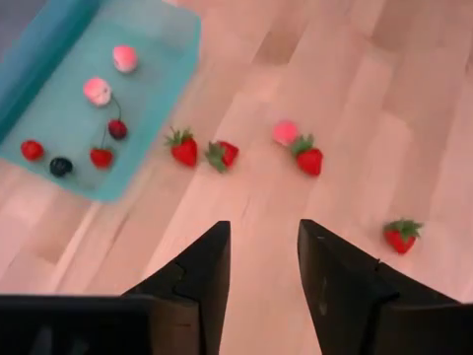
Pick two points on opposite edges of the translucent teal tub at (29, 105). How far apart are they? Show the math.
Actual span ≈ 19.4 cm
Edges: (17, 42), (160, 125)
Span in pixels = √((160 - 17)² + (125 - 42)²) = 165 px
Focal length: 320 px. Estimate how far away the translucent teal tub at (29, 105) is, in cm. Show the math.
Distance from the camera = focal length · actual span / span in pixels = 320 · 19.4 / 165 = 37.6 cm
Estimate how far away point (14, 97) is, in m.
0.39
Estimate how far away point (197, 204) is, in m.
0.38
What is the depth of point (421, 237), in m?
0.38
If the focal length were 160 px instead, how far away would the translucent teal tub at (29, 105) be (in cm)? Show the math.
Distance from the camera = focal length · actual span / span in pixels = 160 · 19.4 / 165 = 18.8 cm
